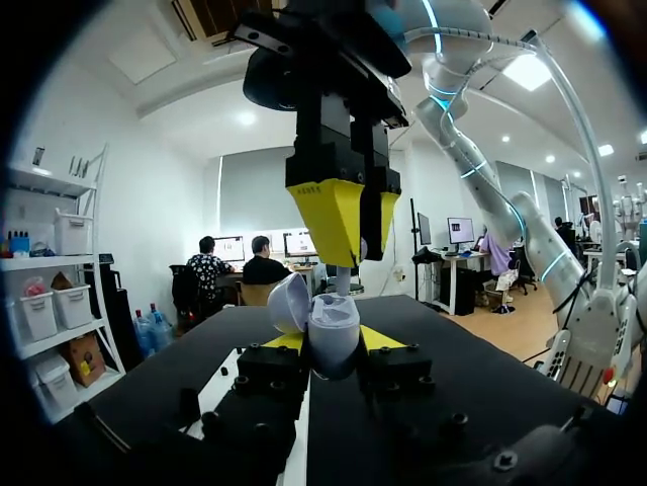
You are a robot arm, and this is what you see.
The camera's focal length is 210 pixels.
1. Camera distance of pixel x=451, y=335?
36cm
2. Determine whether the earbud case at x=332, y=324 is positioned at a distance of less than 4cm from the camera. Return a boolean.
false
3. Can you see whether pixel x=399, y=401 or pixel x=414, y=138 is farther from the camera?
pixel x=414, y=138
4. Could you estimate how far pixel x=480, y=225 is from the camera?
290cm
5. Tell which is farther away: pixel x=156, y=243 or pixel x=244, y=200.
pixel x=244, y=200
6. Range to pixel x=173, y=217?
214cm
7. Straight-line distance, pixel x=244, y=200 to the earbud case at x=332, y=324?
320cm
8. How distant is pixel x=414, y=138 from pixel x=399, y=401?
344cm
